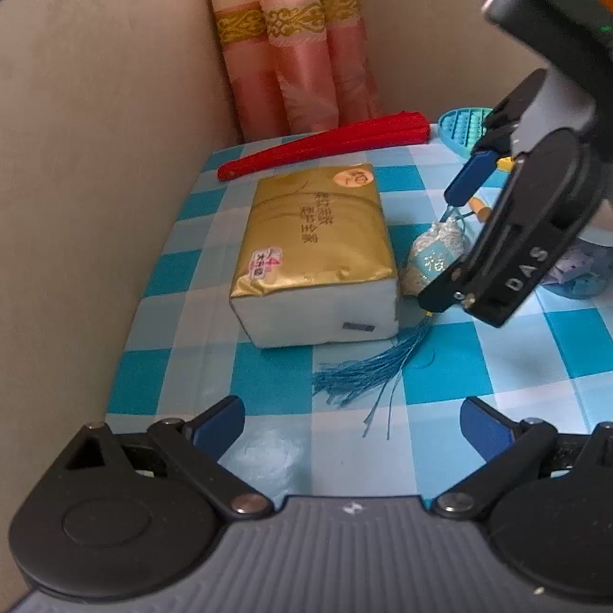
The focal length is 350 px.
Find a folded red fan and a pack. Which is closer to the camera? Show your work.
Folded red fan: at (328, 143), depth ≈ 39.9 cm
Pack: at (314, 249), depth ≈ 20.2 cm
Depths: 20.2 < 39.9
Closer: pack
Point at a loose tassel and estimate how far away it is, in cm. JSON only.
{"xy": [361, 372], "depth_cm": 21.9}
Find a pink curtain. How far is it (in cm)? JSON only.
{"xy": [295, 70], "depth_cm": 43.0}
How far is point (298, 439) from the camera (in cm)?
19.6
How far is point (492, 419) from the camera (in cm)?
11.4
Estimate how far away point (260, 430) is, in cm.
20.0
